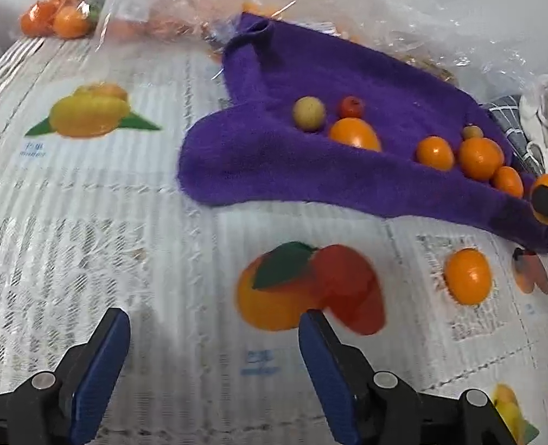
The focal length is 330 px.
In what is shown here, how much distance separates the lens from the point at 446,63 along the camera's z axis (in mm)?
368

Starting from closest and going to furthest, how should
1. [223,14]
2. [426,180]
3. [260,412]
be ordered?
[260,412]
[426,180]
[223,14]

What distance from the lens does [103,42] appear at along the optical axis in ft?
0.812

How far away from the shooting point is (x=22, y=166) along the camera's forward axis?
14.6cm

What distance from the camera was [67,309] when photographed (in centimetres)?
11.5

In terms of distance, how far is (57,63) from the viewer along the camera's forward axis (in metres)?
0.212

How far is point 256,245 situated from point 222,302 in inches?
1.43

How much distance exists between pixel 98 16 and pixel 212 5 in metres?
0.109

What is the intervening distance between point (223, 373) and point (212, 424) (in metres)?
0.022

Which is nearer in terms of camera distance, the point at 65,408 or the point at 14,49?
the point at 65,408

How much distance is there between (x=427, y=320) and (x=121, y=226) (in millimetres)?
174

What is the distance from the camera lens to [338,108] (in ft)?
0.838

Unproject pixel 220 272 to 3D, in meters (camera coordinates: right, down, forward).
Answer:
(-0.024, 0.023, 0.151)

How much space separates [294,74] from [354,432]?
0.294m

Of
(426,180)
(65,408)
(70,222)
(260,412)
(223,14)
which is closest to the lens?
(65,408)

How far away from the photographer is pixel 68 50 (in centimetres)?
22.8

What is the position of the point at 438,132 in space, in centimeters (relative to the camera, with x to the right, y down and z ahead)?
(18.4, -9.6, 32.5)

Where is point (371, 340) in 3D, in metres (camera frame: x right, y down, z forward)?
(0.051, 0.058, 0.155)

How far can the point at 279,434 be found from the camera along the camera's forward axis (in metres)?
0.115

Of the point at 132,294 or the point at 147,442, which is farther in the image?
the point at 132,294

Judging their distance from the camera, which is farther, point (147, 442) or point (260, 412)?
point (260, 412)

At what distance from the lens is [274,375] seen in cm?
13.0

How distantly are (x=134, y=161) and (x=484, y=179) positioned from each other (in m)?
0.306
